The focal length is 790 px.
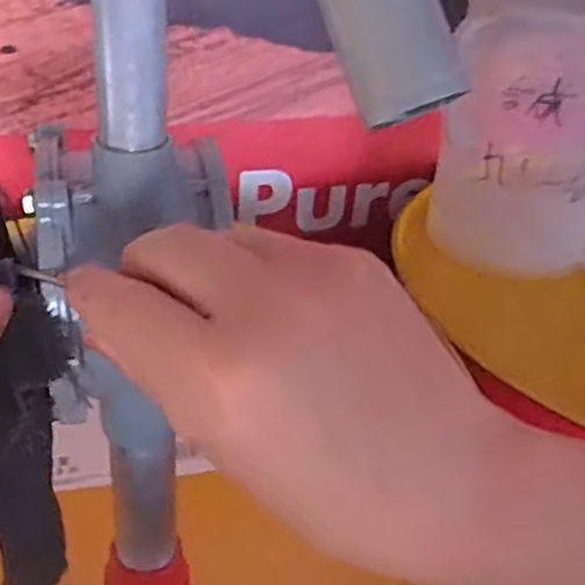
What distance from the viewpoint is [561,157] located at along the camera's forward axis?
2.461 feet

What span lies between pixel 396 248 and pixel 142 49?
64.3 cm

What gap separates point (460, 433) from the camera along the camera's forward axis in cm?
20.6

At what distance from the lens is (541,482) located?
0.22m

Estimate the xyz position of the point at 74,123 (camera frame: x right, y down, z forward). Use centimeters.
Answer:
(-23.3, -18.0, 82.2)

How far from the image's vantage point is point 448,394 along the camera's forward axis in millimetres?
210

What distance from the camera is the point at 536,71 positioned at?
710mm

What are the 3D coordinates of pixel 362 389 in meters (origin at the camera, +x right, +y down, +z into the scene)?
(0.017, 0.024, 0.194)

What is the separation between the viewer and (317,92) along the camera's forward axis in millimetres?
912

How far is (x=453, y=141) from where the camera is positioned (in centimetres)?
78.4

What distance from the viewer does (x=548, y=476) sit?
0.23 metres

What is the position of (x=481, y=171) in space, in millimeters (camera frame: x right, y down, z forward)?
(180, -117, 786)

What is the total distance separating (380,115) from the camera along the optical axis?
17.4 centimetres

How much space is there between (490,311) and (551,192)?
0.14 meters
